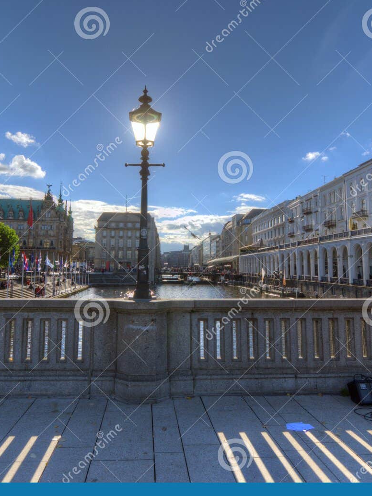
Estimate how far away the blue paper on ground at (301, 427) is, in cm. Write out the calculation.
Opposite edges: (285, 426), (314, 428)
Physical size ≈ 35.9 cm
Size in pixels = sqrt((314 - 285)^2 + (428 - 426)^2) = 29 px
Focal length ≈ 320 px
Distance from the camera = focal length * physical size / size in pixels = 320 * 35.9 / 29 = 396.1 cm
